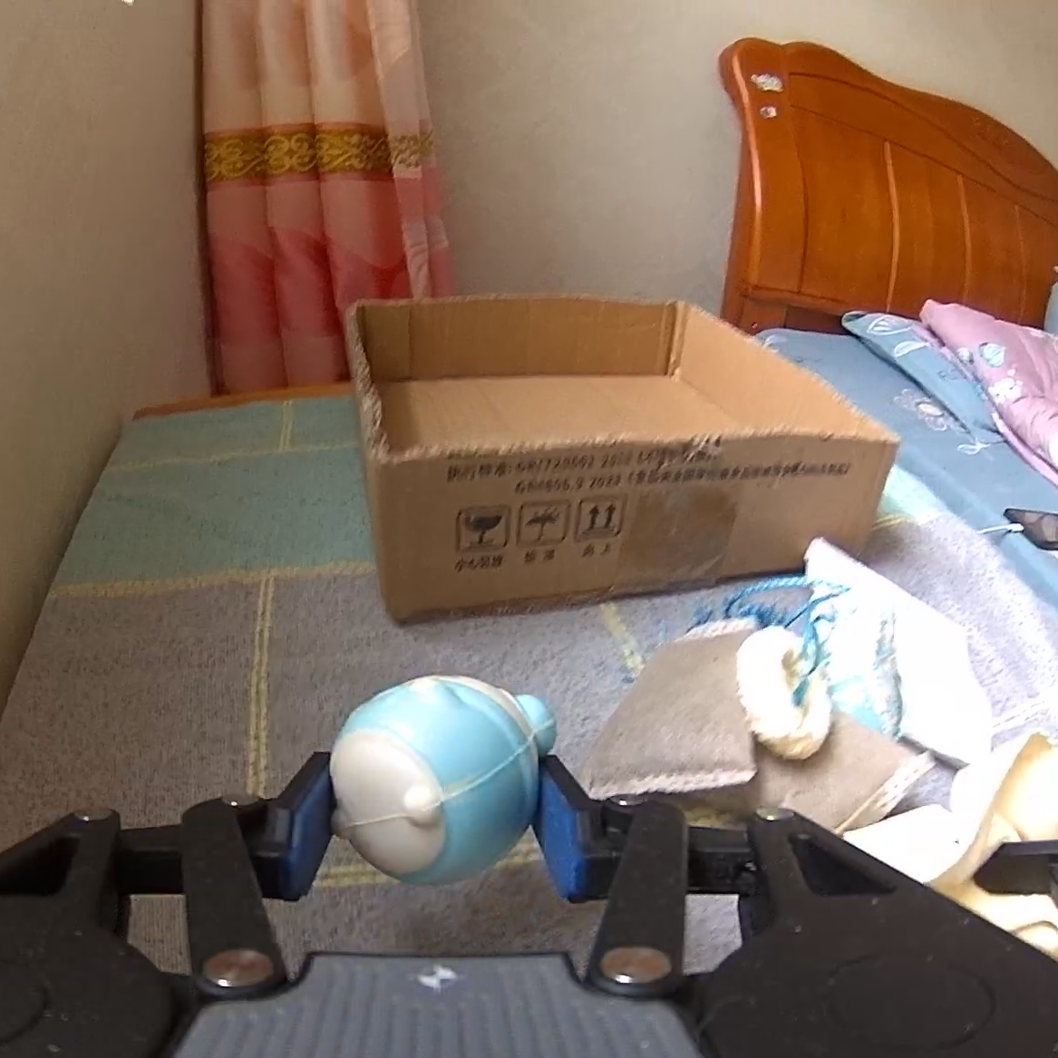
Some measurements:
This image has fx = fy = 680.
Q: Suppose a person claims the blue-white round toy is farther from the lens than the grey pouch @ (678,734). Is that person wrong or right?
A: Wrong.
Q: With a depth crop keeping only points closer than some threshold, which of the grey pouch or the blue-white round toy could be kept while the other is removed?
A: The blue-white round toy.
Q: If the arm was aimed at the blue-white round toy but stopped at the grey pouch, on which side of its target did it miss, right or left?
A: Right.
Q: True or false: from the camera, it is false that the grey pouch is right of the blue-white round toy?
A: False.
